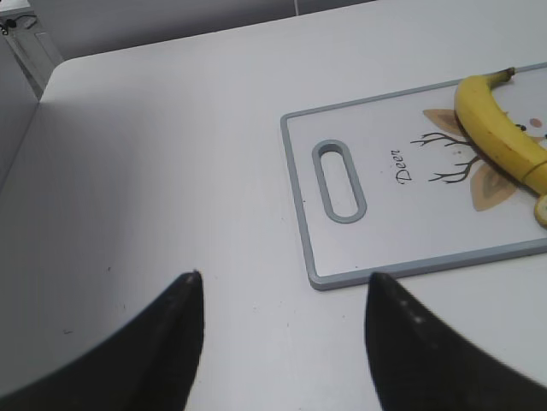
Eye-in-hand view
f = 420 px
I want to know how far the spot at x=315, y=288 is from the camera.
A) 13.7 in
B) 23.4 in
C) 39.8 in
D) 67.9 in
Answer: A
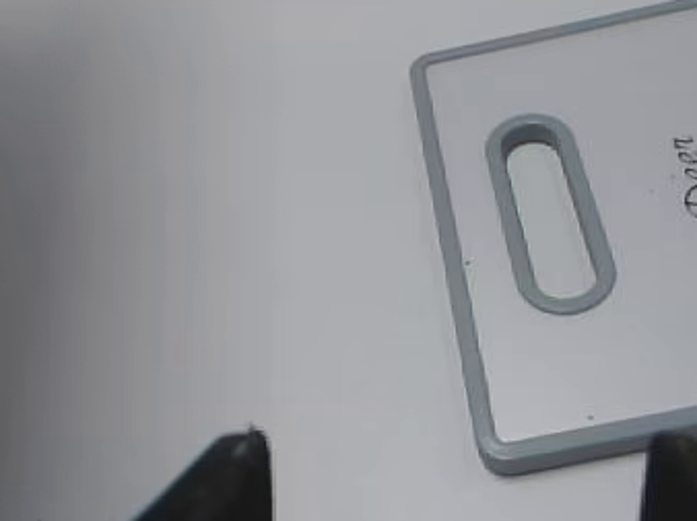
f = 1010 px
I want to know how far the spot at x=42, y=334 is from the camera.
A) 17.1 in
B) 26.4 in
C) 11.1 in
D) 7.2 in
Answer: A
